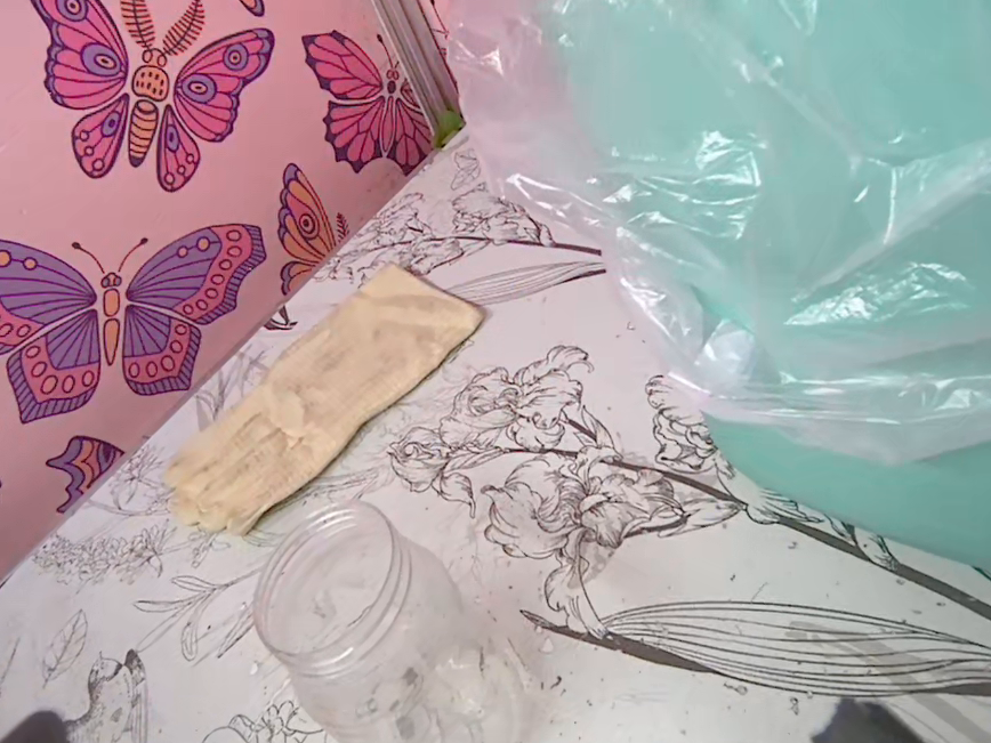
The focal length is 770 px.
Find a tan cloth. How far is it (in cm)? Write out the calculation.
Position in the image: (388, 337)
Edges: (183, 521), (436, 290)
Span in pixels = √((436 − 183)² + (521 − 290)²) = 343 px
Actual span ≈ 24.5 cm
Distance from the camera = focal length × actual span / span in pixels = 770 × 24.5 / 343 = 55.0 cm
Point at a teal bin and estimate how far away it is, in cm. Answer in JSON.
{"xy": [936, 47], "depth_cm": 16.9}
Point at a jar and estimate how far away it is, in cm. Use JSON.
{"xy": [403, 664], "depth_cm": 28.4}
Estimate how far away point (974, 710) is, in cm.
28.4
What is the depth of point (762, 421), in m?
0.264
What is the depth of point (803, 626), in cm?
32.9
